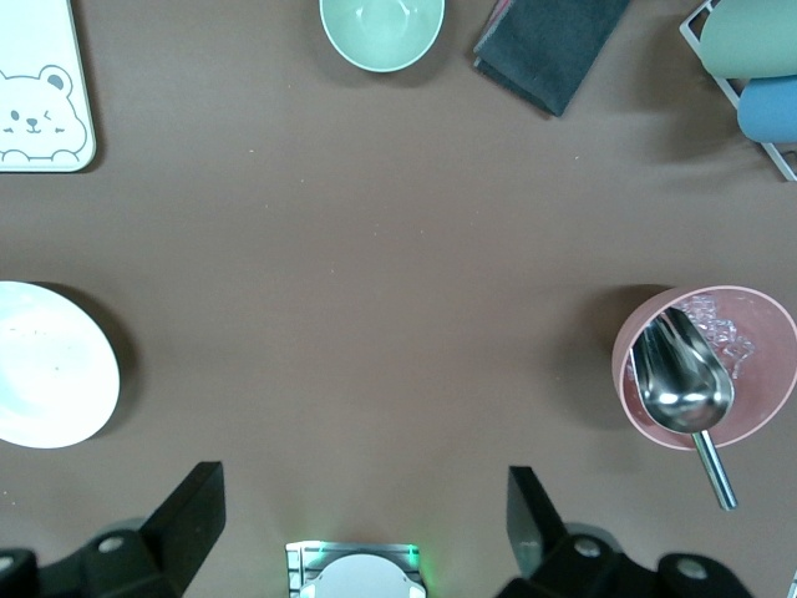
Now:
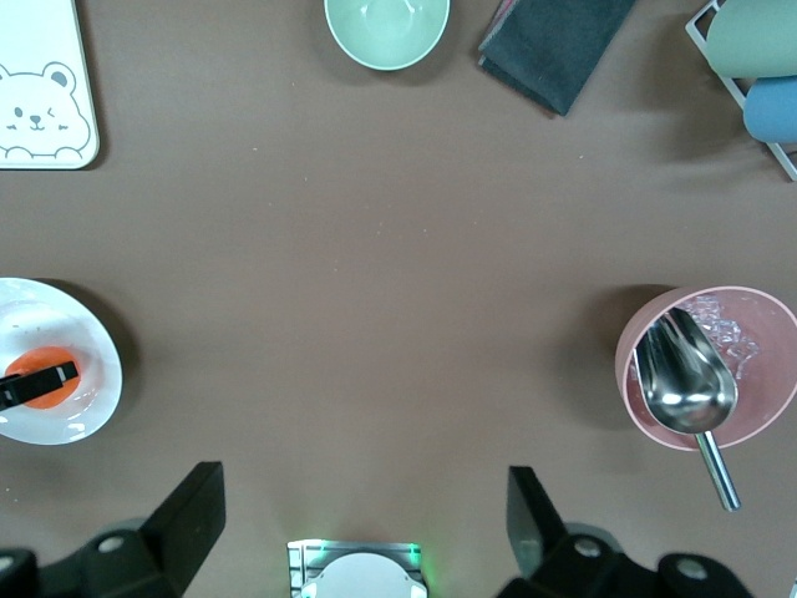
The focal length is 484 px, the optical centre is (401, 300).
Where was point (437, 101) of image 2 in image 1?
[433, 103]
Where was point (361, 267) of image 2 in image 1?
[358, 268]
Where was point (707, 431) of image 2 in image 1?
[704, 430]
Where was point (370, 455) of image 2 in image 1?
[368, 456]
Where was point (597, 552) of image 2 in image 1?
on the gripper
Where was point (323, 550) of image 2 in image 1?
[321, 551]
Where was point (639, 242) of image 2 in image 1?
[635, 242]
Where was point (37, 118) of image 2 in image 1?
[34, 121]
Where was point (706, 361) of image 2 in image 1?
[702, 361]
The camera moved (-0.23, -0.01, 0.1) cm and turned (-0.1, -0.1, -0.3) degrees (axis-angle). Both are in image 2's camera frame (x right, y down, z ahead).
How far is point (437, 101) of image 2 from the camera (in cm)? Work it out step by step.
In image 1: (433, 103)
Lens distortion: small
Corrected for the turn = (433, 103) rotated by (0.1, 0.1, 0.3) degrees = (435, 102)
Shift in x = 435 - 437 = -2 px, too small to triangulate
Depth ≈ 53.3 cm
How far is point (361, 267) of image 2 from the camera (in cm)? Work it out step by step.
In image 1: (358, 268)
Lens distortion: small
Corrected for the turn = (358, 268) rotated by (0.1, 0.1, 0.3) degrees = (359, 267)
Shift in x = 359 - 361 = -2 px, too small to triangulate
Depth ≈ 58.9 cm
